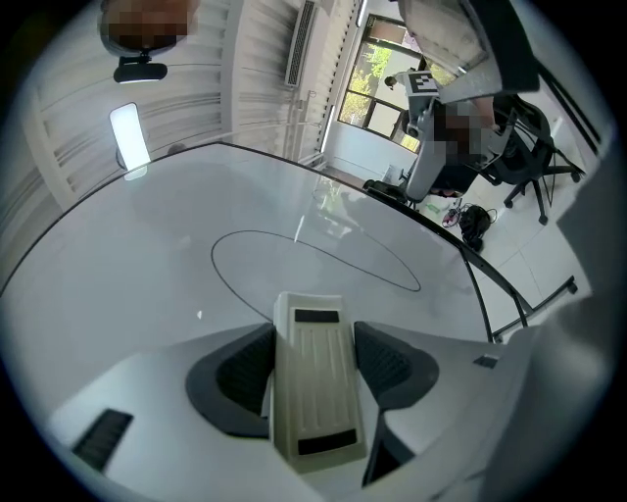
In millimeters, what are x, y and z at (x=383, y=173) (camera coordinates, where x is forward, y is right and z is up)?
(4227, 2246, 2422)

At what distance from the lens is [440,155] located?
11.6 centimetres

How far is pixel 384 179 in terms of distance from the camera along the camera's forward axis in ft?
12.764

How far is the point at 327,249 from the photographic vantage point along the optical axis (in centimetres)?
21.3

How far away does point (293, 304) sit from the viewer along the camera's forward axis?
106mm

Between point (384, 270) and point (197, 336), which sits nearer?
point (197, 336)

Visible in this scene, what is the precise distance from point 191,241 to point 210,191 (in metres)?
0.134

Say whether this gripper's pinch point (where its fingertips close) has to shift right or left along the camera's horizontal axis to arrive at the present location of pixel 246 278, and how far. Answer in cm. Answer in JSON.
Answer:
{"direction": "left", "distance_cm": 8.2}

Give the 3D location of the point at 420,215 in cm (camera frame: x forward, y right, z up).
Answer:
(37.5, 31.3, 9.7)

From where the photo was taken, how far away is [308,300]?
0.358ft

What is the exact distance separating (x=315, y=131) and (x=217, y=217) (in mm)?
4890

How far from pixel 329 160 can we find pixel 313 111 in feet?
5.920

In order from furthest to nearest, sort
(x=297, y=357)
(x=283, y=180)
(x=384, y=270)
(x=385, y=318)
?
(x=283, y=180) → (x=384, y=270) → (x=385, y=318) → (x=297, y=357)

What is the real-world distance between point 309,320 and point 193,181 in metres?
0.360

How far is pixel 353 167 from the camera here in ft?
14.859

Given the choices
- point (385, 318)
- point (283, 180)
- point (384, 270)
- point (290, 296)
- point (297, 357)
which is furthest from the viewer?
point (283, 180)

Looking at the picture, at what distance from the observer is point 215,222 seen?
7.76 inches

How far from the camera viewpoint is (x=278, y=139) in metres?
2.614

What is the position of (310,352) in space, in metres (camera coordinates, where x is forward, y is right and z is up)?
(0.089, -0.002, -0.071)

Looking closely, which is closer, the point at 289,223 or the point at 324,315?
the point at 324,315

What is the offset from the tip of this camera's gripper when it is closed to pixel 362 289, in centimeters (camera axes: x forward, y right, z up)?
(6.9, 5.4, 0.1)

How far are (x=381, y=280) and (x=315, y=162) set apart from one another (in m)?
5.194

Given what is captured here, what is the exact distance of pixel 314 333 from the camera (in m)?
0.097

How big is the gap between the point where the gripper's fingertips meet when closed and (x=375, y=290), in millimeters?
104

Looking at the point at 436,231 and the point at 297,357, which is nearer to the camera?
the point at 297,357

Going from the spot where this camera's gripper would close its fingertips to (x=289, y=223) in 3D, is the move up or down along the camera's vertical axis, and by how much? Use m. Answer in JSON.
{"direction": "up", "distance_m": 0.094}

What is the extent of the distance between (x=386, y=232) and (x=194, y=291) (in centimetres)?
32.2
